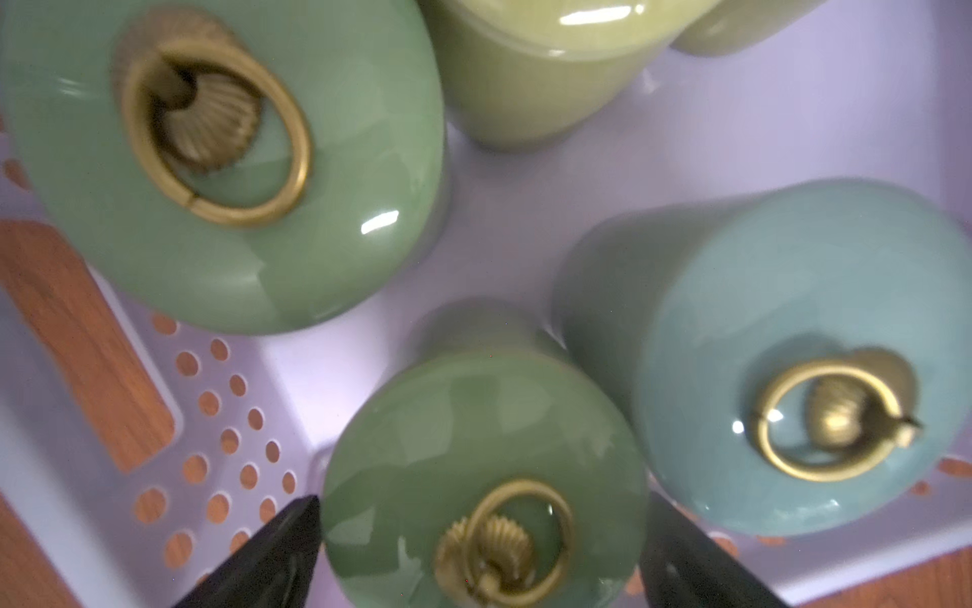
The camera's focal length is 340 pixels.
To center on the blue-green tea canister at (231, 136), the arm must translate left.
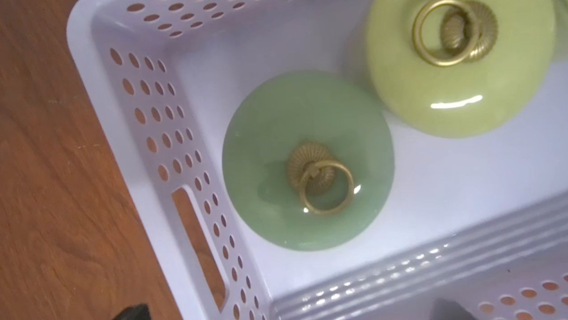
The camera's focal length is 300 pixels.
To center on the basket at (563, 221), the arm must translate right.
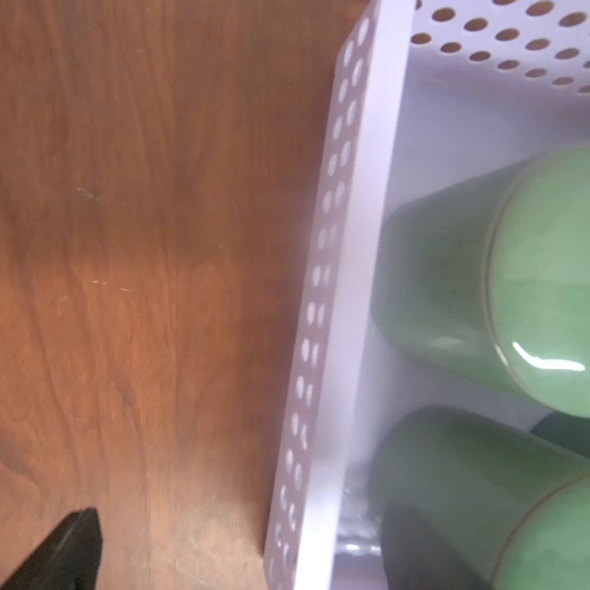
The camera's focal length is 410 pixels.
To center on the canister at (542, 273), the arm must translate right.
